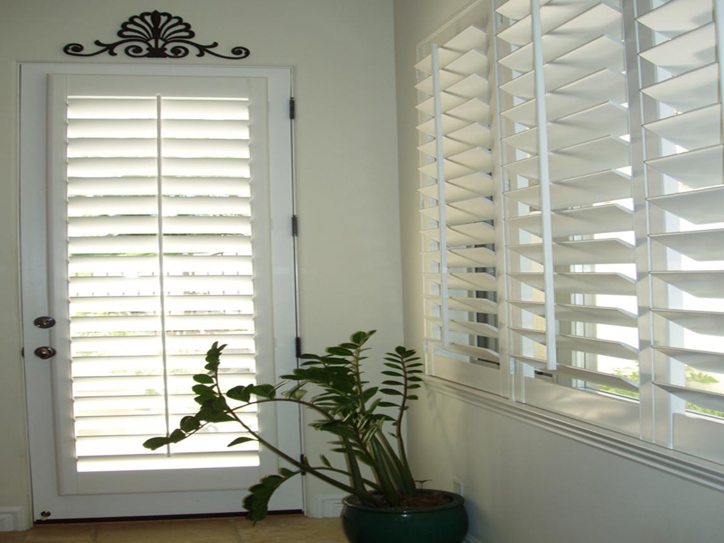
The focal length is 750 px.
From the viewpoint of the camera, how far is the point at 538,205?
2283 millimetres

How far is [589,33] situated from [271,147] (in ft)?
6.08

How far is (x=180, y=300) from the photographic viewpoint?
3432mm

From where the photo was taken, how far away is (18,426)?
11.2 feet

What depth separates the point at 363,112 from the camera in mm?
3660

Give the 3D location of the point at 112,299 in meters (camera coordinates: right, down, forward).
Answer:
(-1.13, 0.13, 3.41)

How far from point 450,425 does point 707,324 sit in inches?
64.3

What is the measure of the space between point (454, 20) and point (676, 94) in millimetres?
1417

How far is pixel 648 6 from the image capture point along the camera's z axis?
1811 millimetres

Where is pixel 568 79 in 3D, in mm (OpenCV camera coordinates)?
(572, -531, 2087)

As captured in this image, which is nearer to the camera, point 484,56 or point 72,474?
point 484,56

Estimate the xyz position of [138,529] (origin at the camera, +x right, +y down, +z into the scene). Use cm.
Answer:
(-100, 115, 338)

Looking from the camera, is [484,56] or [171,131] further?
[171,131]

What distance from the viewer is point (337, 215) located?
3.63 m

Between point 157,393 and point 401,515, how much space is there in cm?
132

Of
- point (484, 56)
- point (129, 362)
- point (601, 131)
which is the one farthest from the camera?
point (129, 362)

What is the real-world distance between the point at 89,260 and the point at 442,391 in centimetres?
169

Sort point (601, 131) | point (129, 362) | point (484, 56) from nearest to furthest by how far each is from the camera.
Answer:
point (601, 131) → point (484, 56) → point (129, 362)

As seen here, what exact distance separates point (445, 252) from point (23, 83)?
2.09 metres

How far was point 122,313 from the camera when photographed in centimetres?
343

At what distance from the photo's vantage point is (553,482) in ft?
7.62

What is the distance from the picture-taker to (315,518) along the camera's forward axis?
3536mm

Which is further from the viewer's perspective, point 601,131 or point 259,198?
point 259,198
